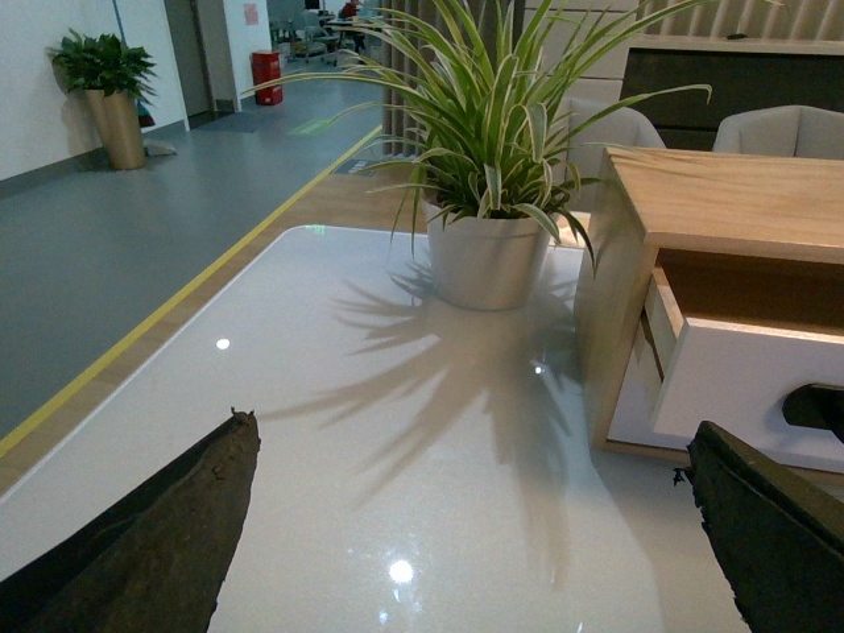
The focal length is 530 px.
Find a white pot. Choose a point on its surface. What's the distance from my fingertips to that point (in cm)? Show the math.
Where the fingertips would meet: pixel (467, 434), depth ≈ 10.2 cm
White pot: pixel (488, 252), depth ≈ 62.3 cm
Ahead = object depth − fingertip depth = 62.3 − 10.2 = 52.1 cm
Right of the fingertips ≈ 7.0 cm
Down from the fingertips ≈ -10.6 cm
Distance = √(ahead² + right² + down²) = √(52.1² + 7.0² + (-10.6)²) = 53.6 cm
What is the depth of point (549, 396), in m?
0.538
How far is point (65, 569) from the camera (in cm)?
6.1
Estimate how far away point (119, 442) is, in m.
0.474
